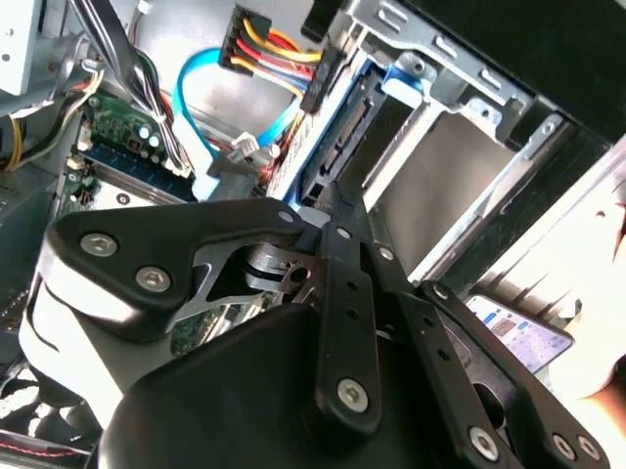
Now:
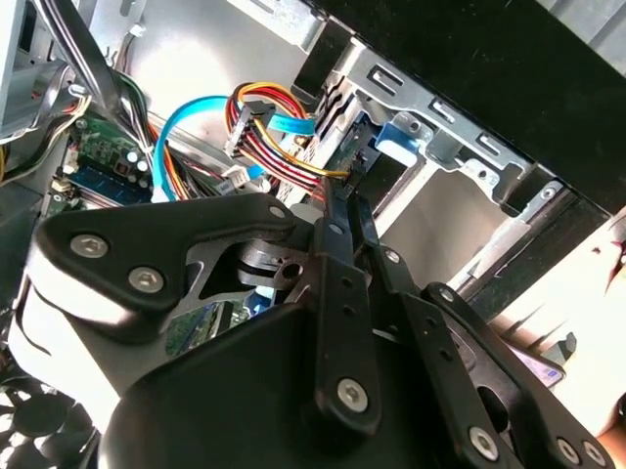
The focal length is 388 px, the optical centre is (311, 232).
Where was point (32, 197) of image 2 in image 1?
[48, 178]
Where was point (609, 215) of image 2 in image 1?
[609, 145]
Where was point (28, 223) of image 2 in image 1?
[45, 204]
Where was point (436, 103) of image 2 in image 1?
[439, 38]
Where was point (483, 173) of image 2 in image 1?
[486, 112]
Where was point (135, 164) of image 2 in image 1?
[147, 140]
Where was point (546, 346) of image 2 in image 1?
[554, 312]
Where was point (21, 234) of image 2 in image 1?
[37, 216]
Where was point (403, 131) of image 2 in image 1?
[408, 73]
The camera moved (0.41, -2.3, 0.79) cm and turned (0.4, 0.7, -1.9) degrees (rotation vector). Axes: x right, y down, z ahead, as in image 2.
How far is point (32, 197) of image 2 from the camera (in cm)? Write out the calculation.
Match in image 1: (48, 178)
Lens distortion: small
With the camera's turn undone = (48, 178) rotated by (-0.4, -0.7, 1.9) degrees = (43, 171)
Disparity in y = 171 - 197 = -26 px
Pixels from centre = 171 - 232 = -61 px
Depth = (focal length * move down - pixels from centre * move ahead) / disparity = (388 * (-2.3) - (-61) * 0.79) / (-26) = (-892.4 - (-48.19)) / (-26) = -844.21 / (-26) = 32.5 cm
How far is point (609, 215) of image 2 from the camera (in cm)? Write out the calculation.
Match in image 1: (609, 145)
Lens distortion: small
With the camera's turn undone = (609, 145) rotated by (-0.4, -0.7, 1.9) degrees = (604, 158)
Disparity in y = 158 - 215 = -57 px
Pixels from centre = 158 - 232 = -74 px
Depth = (focal length * move down - pixels from centre * move ahead) / disparity = (388 * (-2.3) - (-74) * 0.79) / (-57) = (-892.4 - (-58.46)) / (-57) = -833.94 / (-57) = 14.6 cm
